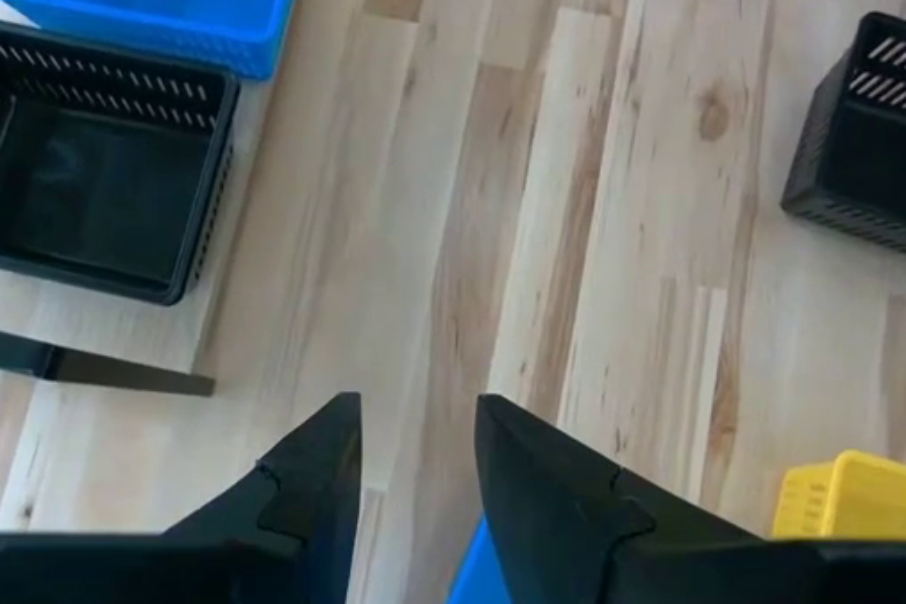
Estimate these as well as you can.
Q: How far are the gripper fingertips from the black basket @ x=47, y=163? No need to be exact. Tell me briefly.
A: I'd put it at 13 in.
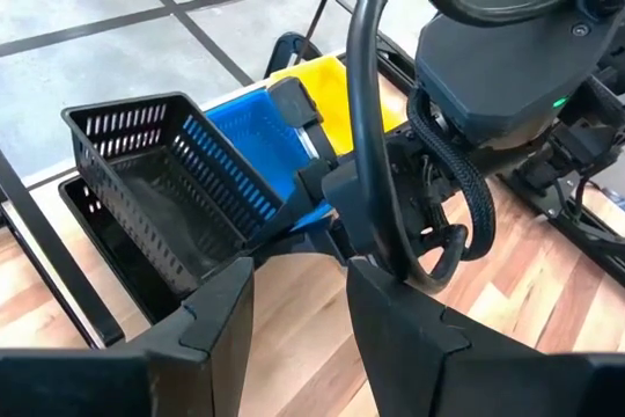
Q: How far are the gripper fingertips from the black basket @ x=190, y=200? No need to be exact. Tell me briefly.
A: I'd put it at 11 in.
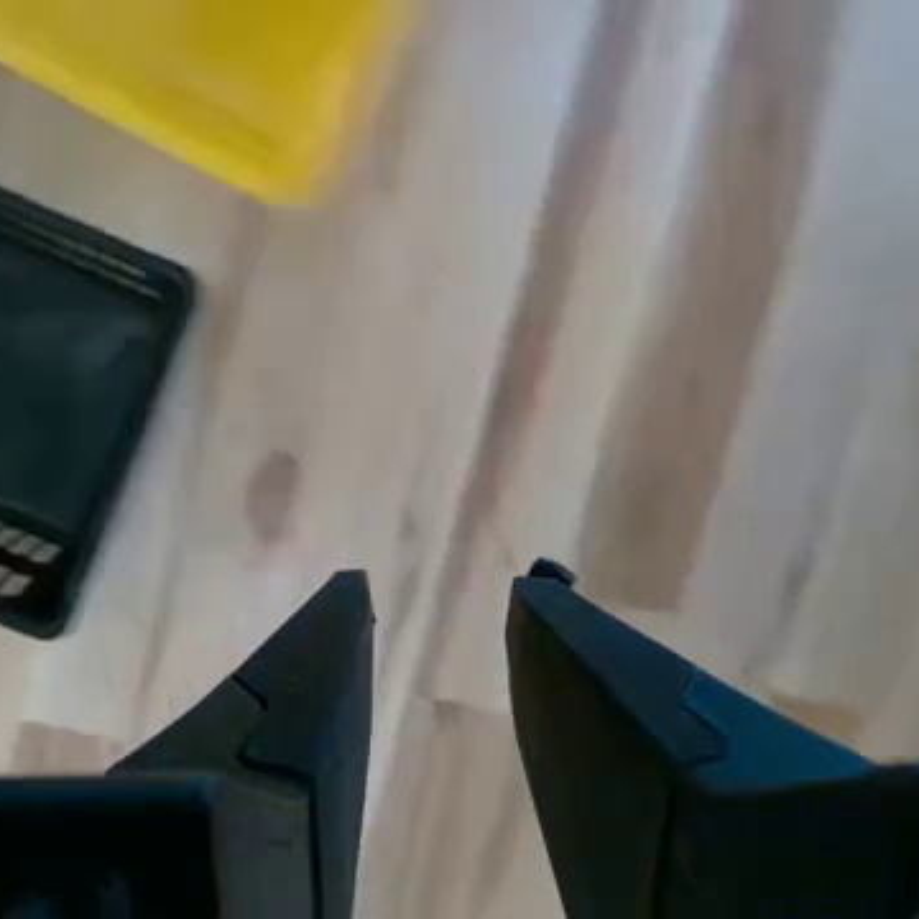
Q: How far are the gripper fingertips from the yellow basket @ x=233, y=77? No need to be exact. Tell me briefly.
A: I'd put it at 9 in.
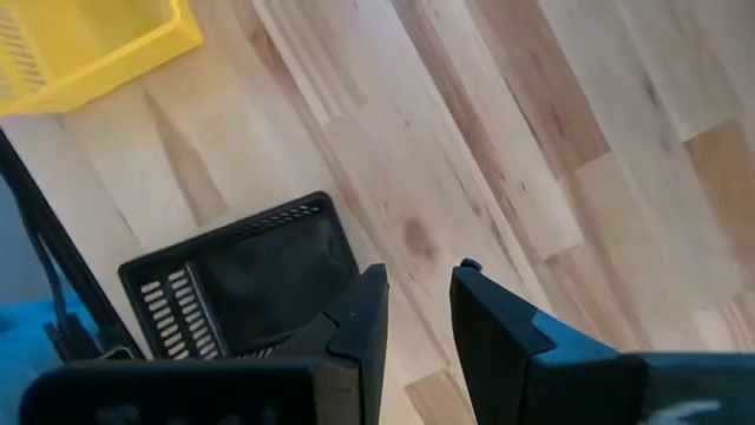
Q: How far are the gripper fingertips from the yellow basket @ x=79, y=45? No need to be exact. Tell me briefly.
A: I'd put it at 13 in.
